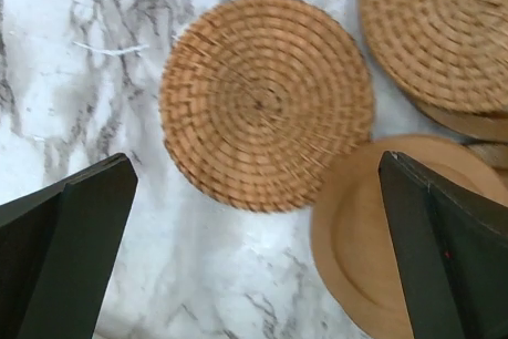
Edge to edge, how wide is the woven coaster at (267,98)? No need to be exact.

Roughly 4 in.

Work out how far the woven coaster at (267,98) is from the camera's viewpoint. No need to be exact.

Roughly 8 in.

